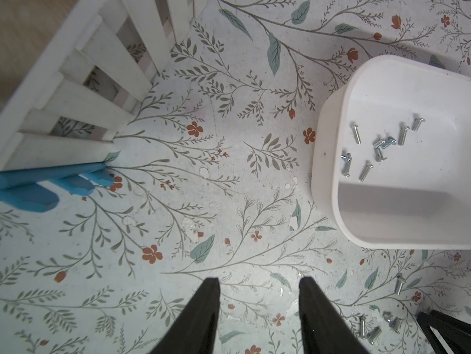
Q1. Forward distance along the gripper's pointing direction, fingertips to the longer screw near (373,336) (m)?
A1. I'd say 0.087 metres.

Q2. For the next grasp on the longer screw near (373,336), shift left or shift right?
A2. My answer: right.

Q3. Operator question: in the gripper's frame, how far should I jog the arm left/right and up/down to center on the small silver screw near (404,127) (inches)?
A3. It's 7.0 inches to the right and 1.1 inches up in the gripper's frame.

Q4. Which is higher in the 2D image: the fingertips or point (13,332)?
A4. In the 2D image, the fingertips appear higher than point (13,332).

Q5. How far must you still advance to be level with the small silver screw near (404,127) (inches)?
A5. Still 7.3 inches.

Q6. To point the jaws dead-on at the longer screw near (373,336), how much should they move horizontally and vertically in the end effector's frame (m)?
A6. The alignment correction needed for the longer screw near (373,336) in the end effector's frame is 0.151 metres to the right and 0.217 metres down.

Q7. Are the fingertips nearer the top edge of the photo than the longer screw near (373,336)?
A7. Yes.

